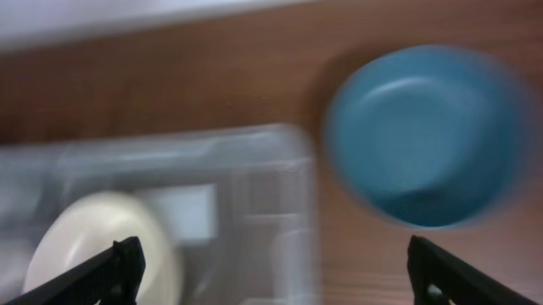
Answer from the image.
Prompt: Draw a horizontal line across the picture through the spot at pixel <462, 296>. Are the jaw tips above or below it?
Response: above

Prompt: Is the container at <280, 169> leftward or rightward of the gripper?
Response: right

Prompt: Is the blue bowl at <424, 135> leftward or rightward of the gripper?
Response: right

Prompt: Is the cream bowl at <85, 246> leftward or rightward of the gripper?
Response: left

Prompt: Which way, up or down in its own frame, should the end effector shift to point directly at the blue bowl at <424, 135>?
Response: down

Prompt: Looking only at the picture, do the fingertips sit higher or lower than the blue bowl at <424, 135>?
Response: lower

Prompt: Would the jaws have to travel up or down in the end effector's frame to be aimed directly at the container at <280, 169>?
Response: down

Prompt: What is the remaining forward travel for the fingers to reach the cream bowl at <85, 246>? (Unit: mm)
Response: 220

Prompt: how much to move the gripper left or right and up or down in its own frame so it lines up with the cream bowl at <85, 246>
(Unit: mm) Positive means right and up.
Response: -260, -209

